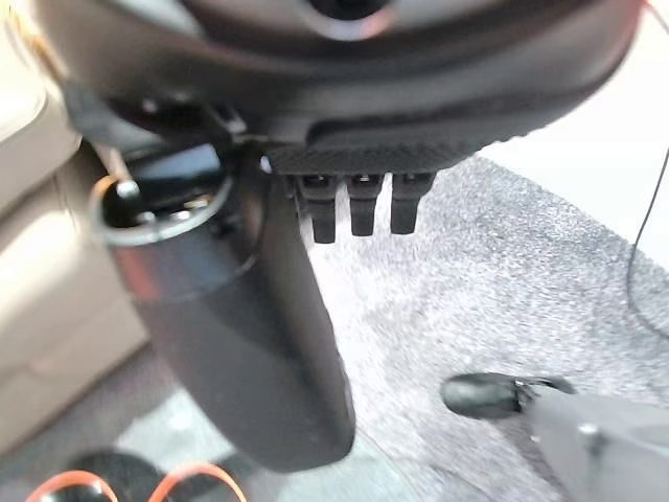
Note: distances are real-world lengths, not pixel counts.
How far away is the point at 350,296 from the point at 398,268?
0.357 ft

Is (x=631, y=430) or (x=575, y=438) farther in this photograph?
(x=575, y=438)

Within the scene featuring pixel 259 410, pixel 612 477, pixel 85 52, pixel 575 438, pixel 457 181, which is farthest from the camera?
pixel 457 181

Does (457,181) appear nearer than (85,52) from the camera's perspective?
No

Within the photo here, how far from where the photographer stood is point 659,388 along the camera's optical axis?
0.434m

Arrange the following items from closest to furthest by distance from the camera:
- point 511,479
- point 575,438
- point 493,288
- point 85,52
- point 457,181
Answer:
point 85,52, point 575,438, point 511,479, point 493,288, point 457,181

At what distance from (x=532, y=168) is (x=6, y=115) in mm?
813

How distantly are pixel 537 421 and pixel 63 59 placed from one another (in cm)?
37.3

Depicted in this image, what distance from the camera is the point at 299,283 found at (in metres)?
0.079

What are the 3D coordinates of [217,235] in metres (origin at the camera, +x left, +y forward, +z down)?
(0.022, 0.061, -0.005)

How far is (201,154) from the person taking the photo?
60 mm

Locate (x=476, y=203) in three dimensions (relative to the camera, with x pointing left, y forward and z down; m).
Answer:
(-0.276, 0.606, -0.113)

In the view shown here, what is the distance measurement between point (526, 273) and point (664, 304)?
0.187 metres

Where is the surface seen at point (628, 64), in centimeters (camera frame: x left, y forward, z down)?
(-58.4, 60.5, -39.0)

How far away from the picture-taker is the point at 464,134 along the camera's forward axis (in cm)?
6.0

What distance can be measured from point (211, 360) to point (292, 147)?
5.1cm

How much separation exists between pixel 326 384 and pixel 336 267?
56.3 centimetres

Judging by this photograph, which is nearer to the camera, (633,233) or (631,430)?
(631,430)

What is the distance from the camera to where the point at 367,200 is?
129 millimetres

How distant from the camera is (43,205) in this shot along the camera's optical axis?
449mm

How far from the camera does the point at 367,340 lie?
0.578m

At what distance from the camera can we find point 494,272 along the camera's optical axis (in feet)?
1.815

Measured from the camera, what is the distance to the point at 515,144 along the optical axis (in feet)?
2.046
